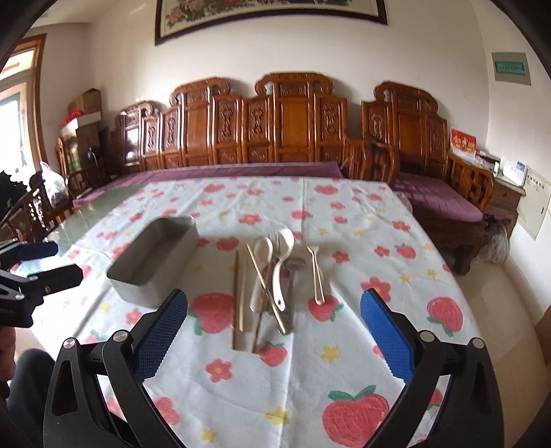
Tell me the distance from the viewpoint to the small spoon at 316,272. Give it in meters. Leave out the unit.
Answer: 0.357
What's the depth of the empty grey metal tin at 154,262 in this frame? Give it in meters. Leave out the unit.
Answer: 0.393
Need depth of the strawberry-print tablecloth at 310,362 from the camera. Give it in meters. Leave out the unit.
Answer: 0.227
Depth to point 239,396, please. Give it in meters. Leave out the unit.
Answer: 0.190
